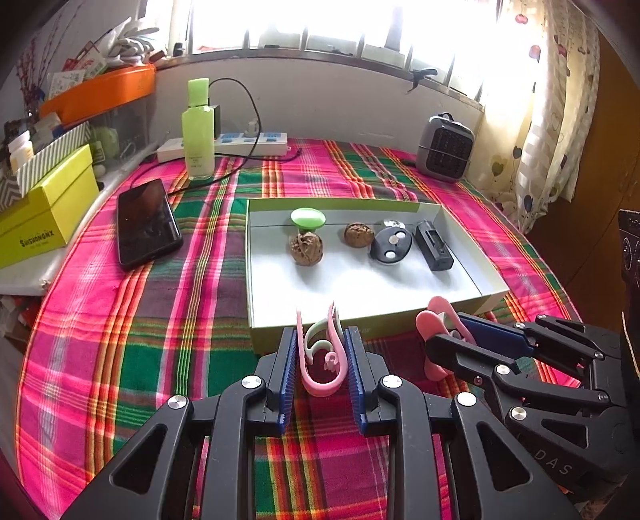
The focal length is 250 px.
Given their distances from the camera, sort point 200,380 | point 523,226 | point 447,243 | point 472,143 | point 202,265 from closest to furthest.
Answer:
point 200,380 → point 202,265 → point 447,243 → point 472,143 → point 523,226

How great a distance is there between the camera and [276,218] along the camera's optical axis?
25.0 centimetres

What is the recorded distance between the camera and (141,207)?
0.24 metres

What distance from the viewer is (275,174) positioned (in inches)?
13.29

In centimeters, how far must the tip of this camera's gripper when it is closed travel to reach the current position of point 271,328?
2.9

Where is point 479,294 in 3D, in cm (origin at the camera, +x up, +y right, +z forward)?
(-2.5, 17.5, 22.9)

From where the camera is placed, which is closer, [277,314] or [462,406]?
[462,406]

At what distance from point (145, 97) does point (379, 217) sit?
59.0cm

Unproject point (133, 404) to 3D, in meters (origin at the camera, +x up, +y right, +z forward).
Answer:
(-0.092, -0.129, 0.115)

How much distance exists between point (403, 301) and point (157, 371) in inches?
8.23

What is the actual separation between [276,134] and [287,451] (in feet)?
1.60

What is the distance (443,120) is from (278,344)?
0.48 metres

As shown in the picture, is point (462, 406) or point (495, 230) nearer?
point (462, 406)

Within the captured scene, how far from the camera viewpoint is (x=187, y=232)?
0.772ft

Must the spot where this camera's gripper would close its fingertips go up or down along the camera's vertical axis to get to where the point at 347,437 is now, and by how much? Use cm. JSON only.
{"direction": "down", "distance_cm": 7.0}

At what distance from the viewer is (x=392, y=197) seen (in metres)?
0.34

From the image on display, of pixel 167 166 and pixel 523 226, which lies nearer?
pixel 167 166

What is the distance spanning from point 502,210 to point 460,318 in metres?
0.72

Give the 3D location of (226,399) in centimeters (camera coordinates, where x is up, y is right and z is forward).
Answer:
(-4.1, -3.0, 6.8)

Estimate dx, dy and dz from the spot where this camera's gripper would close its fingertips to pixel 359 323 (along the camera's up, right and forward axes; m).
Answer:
(0.001, 0.025, 0.024)

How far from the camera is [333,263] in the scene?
23.0cm

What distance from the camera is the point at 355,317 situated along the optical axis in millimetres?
148

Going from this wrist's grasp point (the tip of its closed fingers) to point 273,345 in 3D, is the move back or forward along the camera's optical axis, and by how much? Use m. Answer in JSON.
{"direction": "forward", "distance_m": 0.025}

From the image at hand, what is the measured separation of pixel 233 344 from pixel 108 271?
0.543 ft

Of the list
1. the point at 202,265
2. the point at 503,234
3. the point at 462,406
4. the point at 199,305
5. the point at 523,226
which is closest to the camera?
the point at 462,406

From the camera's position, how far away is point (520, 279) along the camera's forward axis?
0.26 meters

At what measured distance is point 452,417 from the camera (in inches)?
2.38
